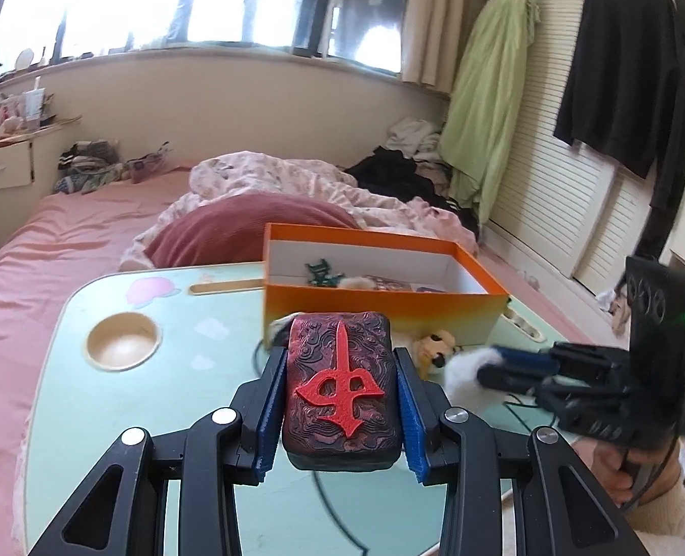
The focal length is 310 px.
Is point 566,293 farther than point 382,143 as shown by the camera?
No

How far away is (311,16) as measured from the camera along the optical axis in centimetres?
109.4

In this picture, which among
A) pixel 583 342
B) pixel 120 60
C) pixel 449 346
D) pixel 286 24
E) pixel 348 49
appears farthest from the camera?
pixel 348 49

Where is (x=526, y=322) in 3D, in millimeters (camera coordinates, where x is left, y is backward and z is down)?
(-256, -378, 62)

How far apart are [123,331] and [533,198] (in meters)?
1.291

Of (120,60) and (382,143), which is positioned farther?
(382,143)

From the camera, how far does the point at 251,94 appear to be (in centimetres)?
116.9

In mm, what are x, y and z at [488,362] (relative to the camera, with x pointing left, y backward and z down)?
(-91, -175, 53)

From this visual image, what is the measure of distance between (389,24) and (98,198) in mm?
1618

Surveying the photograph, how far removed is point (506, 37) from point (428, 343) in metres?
1.327

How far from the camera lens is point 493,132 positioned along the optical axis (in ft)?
3.381

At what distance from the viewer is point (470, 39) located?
101.6 centimetres

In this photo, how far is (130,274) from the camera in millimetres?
309

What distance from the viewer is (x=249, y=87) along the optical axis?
115.1cm

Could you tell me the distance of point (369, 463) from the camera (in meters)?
0.080

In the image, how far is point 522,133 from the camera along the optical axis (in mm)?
1021

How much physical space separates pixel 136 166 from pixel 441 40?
4.838 feet

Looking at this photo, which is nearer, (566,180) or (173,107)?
(566,180)

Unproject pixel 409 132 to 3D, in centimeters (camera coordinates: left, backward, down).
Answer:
(-33.3, -139.8, -71.5)

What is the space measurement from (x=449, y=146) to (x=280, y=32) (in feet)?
3.190

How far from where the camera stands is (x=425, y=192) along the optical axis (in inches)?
48.61

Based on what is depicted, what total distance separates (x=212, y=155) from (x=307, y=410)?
4.716 ft

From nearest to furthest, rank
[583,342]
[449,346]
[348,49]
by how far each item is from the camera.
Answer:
1. [449,346]
2. [583,342]
3. [348,49]
